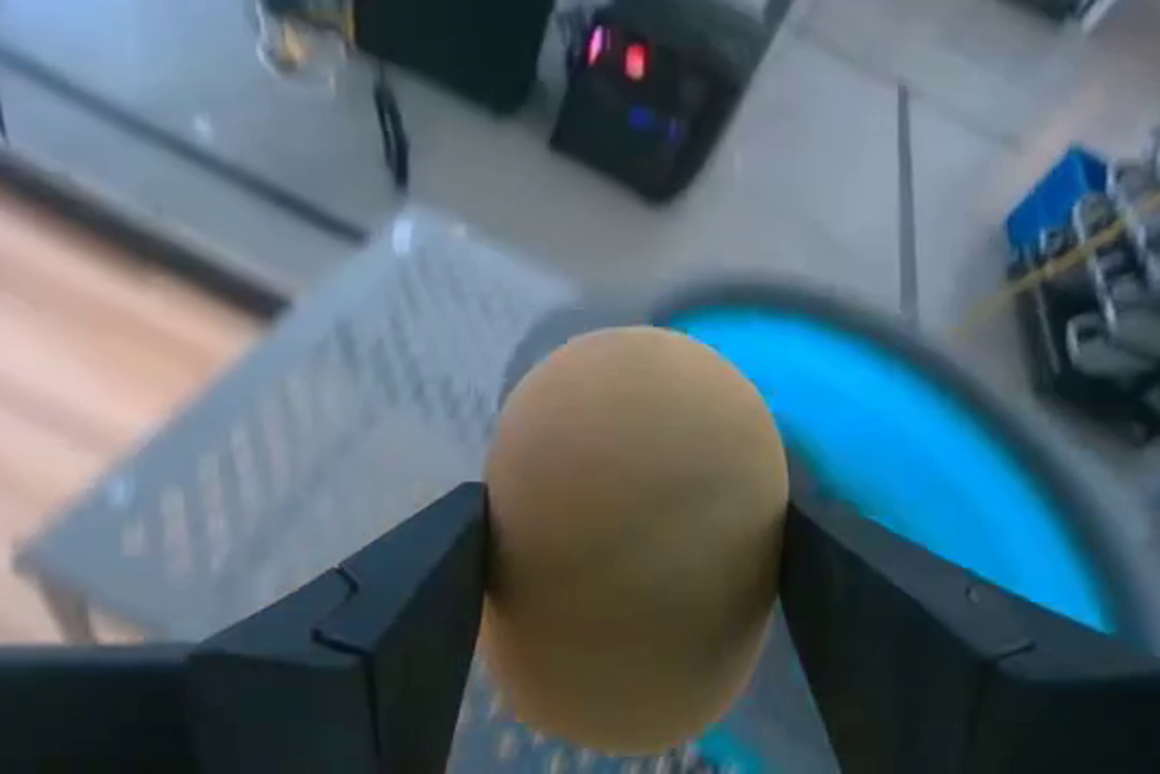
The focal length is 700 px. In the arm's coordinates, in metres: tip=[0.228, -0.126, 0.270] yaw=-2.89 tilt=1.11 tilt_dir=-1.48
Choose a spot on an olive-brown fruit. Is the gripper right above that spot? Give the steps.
Olive-brown fruit: at (632, 562)
Where the gripper would land: (646, 509)
Error right in the image: about -0.007 m
Error up in the image: about -0.016 m
Image right, in the arm's axes = (cos(yaw), sin(yaw)) = (cos(-2.89), sin(-2.89)) = (-0.969, -0.249)
Image up, in the arm's axes = (-sin(yaw), cos(yaw)) = (0.249, -0.969)
Move = error right * image right + error up * image up = -0.007 * (-0.969, -0.249) + (-0.016) * (0.249, -0.969) = (0.003, 0.017) m
Goal = tip + move = (0.228, -0.126) + (0.003, 0.017) = (0.231, -0.109) m
Length of the move = sqrt(0.003^2 + 0.017^2) = 0.017 m
Lined up (within 0.02 m)? 0.017 < 0.02, so yes
